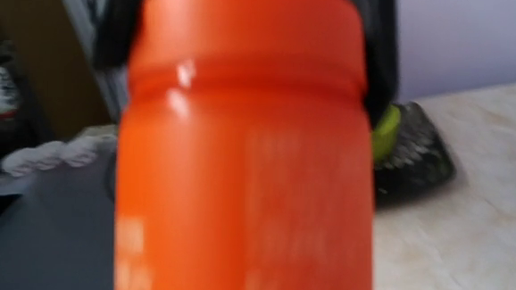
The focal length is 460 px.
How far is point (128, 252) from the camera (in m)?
0.075
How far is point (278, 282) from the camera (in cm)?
6.8
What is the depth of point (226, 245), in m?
0.067
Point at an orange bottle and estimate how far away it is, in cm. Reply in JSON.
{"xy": [245, 196], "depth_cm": 6.9}
